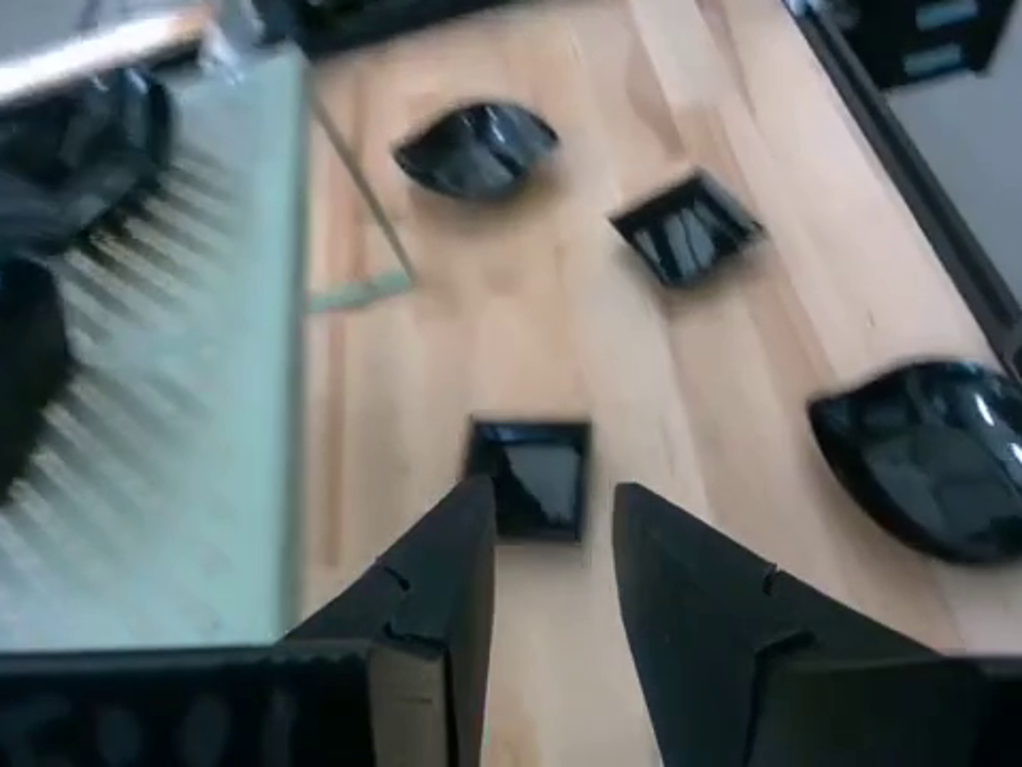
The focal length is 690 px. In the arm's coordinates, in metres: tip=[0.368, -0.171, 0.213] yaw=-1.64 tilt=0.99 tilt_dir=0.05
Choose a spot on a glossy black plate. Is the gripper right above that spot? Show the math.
Glossy black plate: at (954, 459)
Going straight down, the gripper lands at: (618, 737)
Offset right in the picture ≈ 0.146 m
Offset up in the picture ≈ 0.092 m
Picture right, in the arm's axes = (cos(yaw), sin(yaw)) = (cos(-1.64), sin(-1.64)) = (-0.069, -0.998)
Picture up, in the arm's axes = (-sin(yaw), cos(yaw)) = (0.998, -0.069)
Move = offset right × picture right + offset up × picture up = 0.146 × (-0.069, -0.998) + 0.092 × (0.998, -0.069) = (0.082, -0.152) m
New position = tip + move = (0.368, -0.171) + (0.082, -0.152) = (0.450, -0.323) m
Distance to move = √(0.082² + (-0.152)²) = 0.173 m
Lined up (within 0.02 m)? 0.173 ≥ 0.02, so no
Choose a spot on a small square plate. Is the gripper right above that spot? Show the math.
Small square plate: at (529, 454)
Going straight down, the gripper lands at: (618, 737)
Offset right in the picture ≈ -0.030 m
Offset up in the picture ≈ 0.122 m
Picture right, in the arm's axes = (cos(yaw), sin(yaw)) = (cos(-1.64), sin(-1.64)) = (-0.069, -0.998)
Picture up, in the arm's axes = (-sin(yaw), cos(yaw)) = (0.998, -0.069)
Move = offset right × picture right + offset up × picture up = -0.030 × (-0.069, -0.998) + 0.122 × (0.998, -0.069) = (0.124, 0.022) m
New position = tip + move = (0.368, -0.171) + (0.124, 0.022) = (0.492, -0.149) m
Distance to move = √(0.124² + 0.022²) = 0.126 m
Lined up (within 0.02 m)? 0.126 ≥ 0.02, so no
